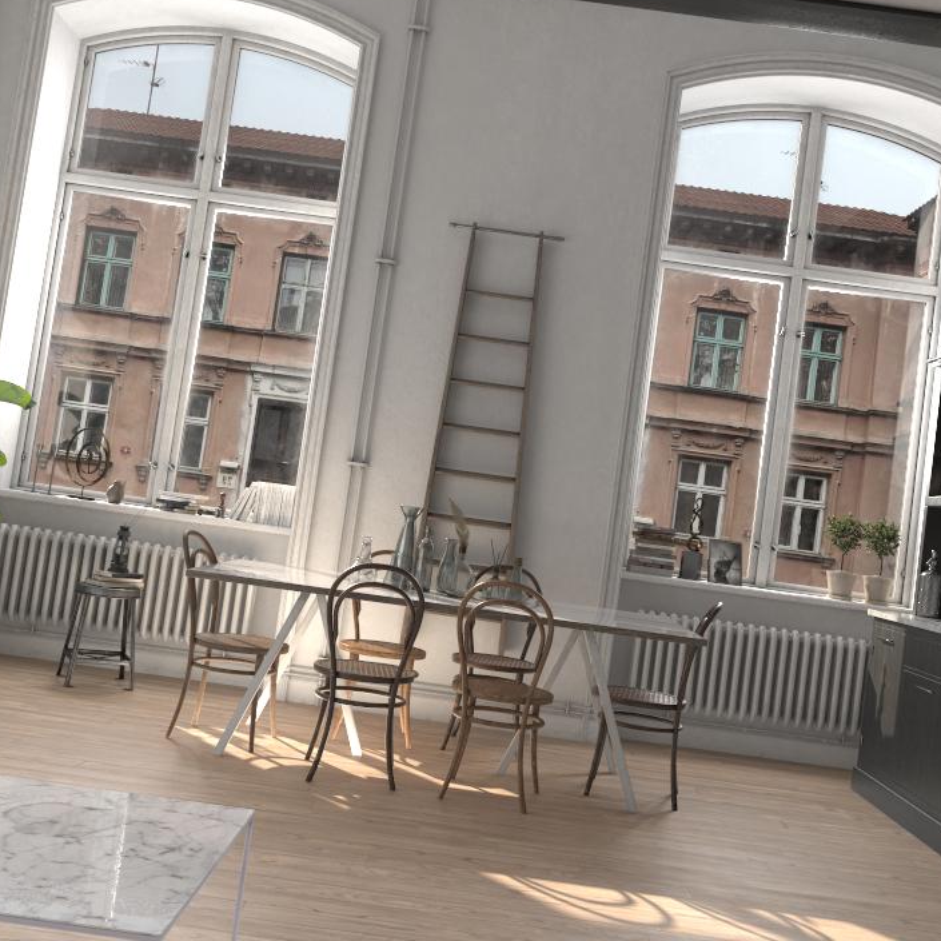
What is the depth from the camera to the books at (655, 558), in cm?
697.2
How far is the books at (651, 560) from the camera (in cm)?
695.5
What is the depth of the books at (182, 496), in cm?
699.5
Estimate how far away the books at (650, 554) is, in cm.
697.4
